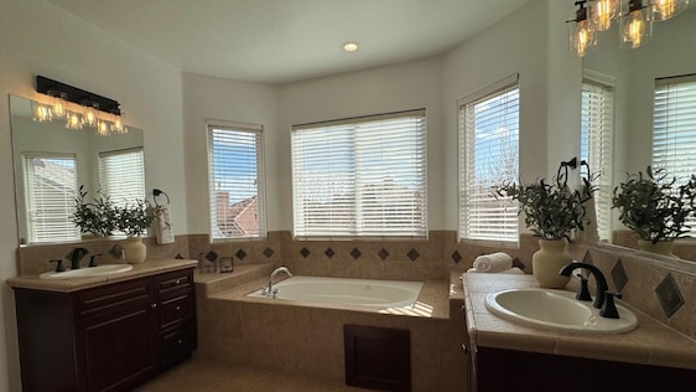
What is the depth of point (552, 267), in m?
1.670
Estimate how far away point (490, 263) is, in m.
2.353
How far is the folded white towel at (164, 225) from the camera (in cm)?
303.3
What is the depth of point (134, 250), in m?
2.656
